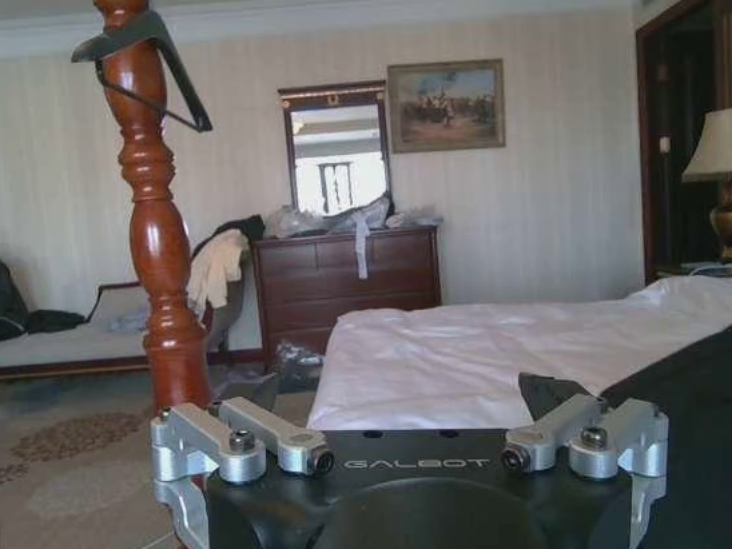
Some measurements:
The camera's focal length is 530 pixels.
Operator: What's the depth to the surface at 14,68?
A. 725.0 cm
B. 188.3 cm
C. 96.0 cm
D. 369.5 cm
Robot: D
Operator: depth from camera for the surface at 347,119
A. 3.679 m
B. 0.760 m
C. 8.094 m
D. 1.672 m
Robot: A
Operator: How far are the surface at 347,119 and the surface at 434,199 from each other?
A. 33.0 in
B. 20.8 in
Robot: A
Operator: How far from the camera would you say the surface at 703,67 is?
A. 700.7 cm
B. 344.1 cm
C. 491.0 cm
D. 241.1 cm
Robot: B
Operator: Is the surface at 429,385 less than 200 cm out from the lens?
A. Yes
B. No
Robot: A
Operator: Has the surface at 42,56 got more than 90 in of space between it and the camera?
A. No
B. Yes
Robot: B
